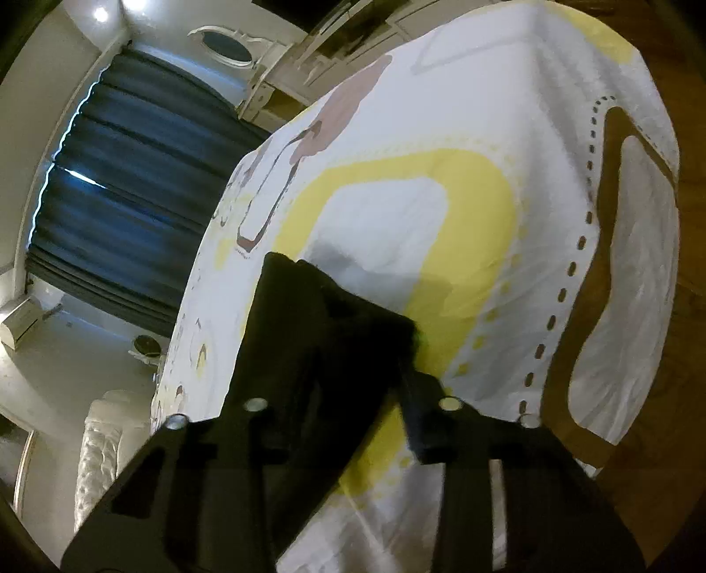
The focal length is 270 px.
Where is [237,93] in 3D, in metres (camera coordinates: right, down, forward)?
(-1.321, -2.176, 2.316)

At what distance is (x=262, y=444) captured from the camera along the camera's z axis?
0.210ft

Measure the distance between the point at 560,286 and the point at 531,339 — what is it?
2.2 cm

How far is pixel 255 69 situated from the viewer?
1845 mm

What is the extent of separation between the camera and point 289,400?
0.270 ft

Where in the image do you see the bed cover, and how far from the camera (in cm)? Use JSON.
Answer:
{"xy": [441, 221], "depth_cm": 12.0}

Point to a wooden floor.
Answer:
(689,309)

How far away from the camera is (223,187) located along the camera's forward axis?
105.28 inches

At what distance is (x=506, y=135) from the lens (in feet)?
0.333

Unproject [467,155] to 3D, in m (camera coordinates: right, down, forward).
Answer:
(0.058, -0.066, 0.119)

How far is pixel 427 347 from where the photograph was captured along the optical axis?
4.19 inches

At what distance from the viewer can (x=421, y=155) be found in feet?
0.479

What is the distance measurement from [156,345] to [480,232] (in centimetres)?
331.3

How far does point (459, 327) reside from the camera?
0.323ft

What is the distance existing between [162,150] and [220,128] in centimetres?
71.4

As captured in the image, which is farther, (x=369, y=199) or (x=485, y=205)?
(x=369, y=199)

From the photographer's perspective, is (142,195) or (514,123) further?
(142,195)

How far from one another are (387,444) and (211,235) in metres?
1.234

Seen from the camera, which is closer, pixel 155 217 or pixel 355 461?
pixel 355 461
